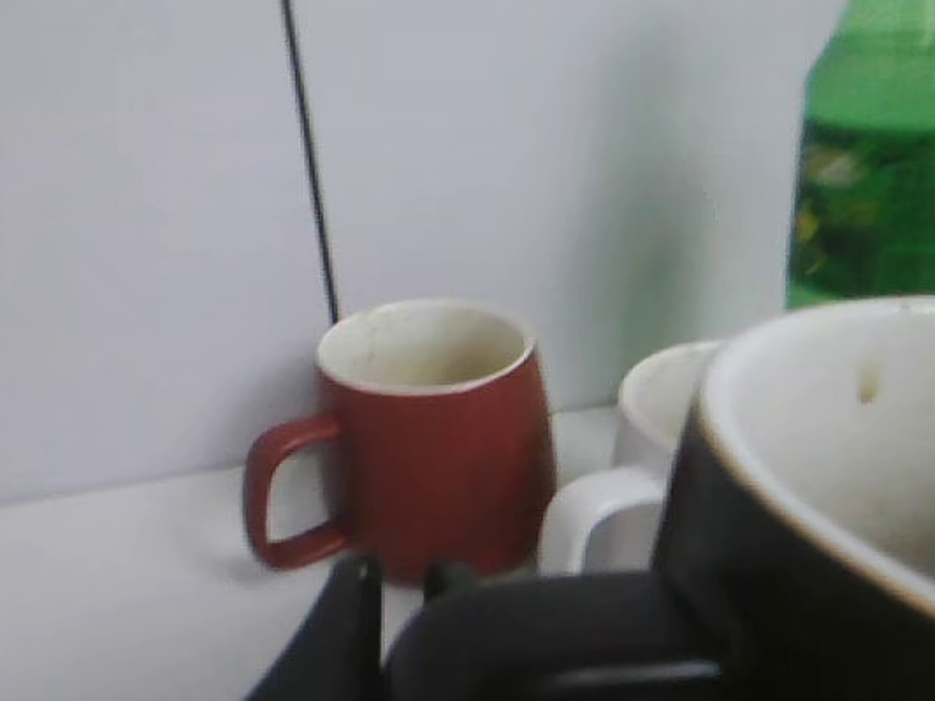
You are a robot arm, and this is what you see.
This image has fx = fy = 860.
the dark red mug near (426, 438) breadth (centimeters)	11
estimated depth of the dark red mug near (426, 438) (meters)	0.28
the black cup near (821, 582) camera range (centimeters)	6
